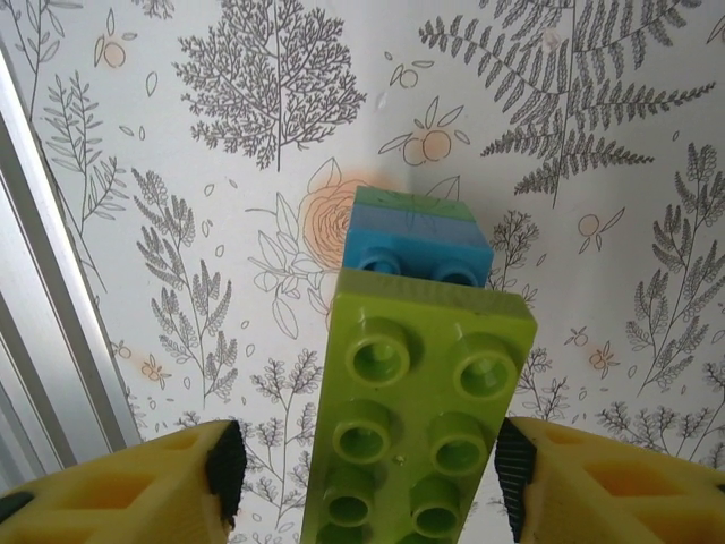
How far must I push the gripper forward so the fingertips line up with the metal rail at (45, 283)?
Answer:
The metal rail at (45, 283): 0.10 m.
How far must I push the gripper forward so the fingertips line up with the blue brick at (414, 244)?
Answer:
The blue brick at (414, 244): 0.03 m.
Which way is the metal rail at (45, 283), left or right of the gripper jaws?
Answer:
Pretty sure it's left.
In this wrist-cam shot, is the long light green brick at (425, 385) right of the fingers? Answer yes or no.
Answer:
yes
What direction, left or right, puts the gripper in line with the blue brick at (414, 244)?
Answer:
Right.
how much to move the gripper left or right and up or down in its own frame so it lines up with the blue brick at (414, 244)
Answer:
Move the gripper 0.01 m right and 0.03 m up.
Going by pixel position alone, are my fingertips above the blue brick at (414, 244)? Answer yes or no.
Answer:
No.
